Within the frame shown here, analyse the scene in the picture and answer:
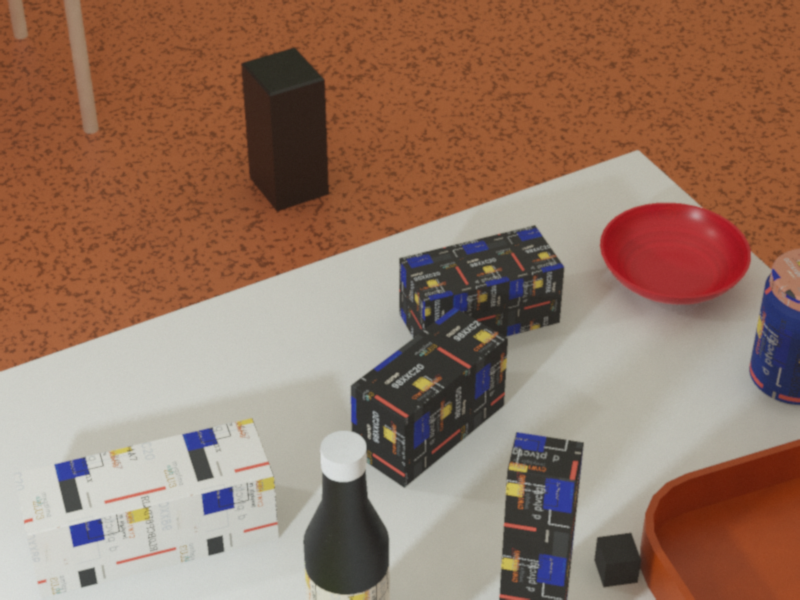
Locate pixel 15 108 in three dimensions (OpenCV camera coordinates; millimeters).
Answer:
(-742, -370, 3207)

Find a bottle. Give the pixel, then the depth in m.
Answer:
(346,529), 1.121 m

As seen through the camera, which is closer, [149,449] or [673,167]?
[149,449]

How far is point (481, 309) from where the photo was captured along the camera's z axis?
4.856 ft

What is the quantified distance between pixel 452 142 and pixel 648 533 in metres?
1.904

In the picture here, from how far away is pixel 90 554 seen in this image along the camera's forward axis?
1.276m

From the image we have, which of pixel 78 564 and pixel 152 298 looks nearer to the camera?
pixel 78 564

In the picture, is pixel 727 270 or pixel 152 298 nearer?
pixel 727 270

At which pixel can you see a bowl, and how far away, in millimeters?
[675,252], 1600 millimeters

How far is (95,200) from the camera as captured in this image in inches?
117.75

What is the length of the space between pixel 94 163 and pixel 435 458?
182.4 centimetres

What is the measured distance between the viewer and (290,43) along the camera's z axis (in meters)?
3.380

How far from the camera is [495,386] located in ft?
4.652

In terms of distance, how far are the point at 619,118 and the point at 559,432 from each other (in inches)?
72.42

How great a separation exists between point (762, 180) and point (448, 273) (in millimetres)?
1690

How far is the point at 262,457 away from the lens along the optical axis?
130.0cm

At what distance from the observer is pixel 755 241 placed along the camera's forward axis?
2905mm

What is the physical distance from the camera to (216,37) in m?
3.397

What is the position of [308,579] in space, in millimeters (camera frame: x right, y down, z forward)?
(-64, 196, 1163)
